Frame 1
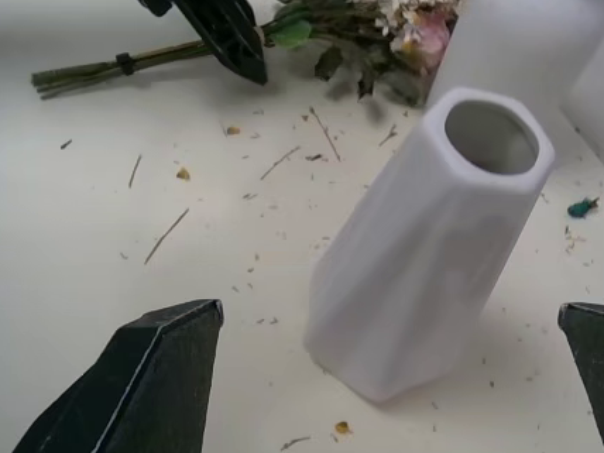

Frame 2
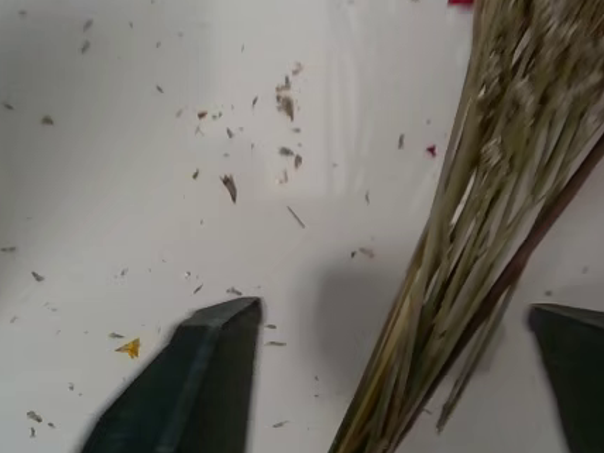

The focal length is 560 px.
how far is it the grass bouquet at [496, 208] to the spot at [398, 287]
32 millimeters.
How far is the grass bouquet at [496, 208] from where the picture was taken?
102 millimeters.
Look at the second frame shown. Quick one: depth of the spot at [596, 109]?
100 millimeters.
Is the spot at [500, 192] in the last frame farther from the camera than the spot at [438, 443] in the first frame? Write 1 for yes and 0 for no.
0
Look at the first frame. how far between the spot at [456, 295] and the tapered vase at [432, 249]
25 millimeters.
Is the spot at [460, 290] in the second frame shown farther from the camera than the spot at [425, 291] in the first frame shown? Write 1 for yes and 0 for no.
0
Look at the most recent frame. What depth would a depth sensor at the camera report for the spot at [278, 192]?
134 millimeters.
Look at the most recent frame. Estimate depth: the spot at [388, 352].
104 millimeters.
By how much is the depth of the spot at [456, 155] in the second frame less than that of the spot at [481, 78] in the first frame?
204 millimeters.
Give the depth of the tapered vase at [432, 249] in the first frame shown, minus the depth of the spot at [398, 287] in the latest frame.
49 millimeters.
